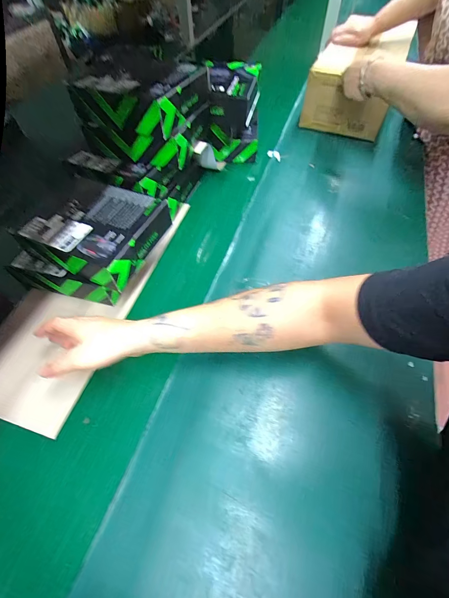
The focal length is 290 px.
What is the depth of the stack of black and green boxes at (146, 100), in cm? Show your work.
Edge pixels: (68, 92), (208, 92)
Actual span: about 25.8 cm
Span in pixels = 208 - 68 = 140 px
Distance = focal length * actual span / span in pixels = 290 * 25.8 / 140 = 53.4 cm
